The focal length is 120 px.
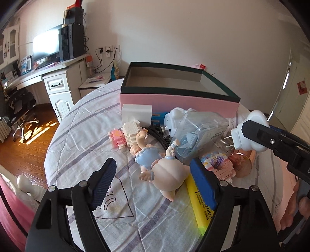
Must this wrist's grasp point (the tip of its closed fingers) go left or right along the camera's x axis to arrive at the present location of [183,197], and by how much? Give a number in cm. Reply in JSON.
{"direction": "right", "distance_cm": 3.7}

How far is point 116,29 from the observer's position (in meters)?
0.926

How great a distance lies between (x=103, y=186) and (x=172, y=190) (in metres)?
0.068

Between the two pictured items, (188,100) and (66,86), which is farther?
(66,86)

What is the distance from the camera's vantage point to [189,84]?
39.0cm

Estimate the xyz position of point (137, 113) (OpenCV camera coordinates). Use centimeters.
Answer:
(-2.3, -2.3, 18.7)

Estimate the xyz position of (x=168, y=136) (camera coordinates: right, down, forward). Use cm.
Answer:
(2.5, 1.4, 18.4)

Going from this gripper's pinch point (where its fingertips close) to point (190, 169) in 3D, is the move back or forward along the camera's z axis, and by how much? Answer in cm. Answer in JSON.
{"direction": "back", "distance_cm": 2.4}

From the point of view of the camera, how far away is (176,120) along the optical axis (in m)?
0.167

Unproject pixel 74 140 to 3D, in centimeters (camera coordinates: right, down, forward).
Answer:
(-12.5, 2.2, 16.4)

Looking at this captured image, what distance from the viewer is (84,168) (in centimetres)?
13.3

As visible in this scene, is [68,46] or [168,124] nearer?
[168,124]

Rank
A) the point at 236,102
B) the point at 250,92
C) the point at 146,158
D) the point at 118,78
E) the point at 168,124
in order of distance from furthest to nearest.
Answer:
the point at 250,92 > the point at 118,78 > the point at 236,102 > the point at 168,124 > the point at 146,158

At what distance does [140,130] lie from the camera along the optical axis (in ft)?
0.550

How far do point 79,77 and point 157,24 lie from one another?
999 millimetres

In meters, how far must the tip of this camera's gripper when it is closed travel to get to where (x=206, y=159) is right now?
0.073

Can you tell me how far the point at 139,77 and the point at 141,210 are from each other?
383 mm

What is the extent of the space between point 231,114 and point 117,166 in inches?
11.31

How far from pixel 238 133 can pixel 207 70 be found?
157.4 cm

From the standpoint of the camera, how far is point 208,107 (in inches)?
9.39

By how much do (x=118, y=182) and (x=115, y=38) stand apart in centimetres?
140.7

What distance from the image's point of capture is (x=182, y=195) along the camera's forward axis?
0.122 m

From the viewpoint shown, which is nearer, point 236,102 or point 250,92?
point 236,102

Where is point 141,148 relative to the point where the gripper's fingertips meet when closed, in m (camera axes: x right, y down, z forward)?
(-0.014, -0.008, 0.020)

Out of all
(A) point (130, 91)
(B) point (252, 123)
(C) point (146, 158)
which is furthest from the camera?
(A) point (130, 91)

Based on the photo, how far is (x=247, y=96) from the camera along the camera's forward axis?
63.49 inches

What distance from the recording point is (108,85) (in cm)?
32.9
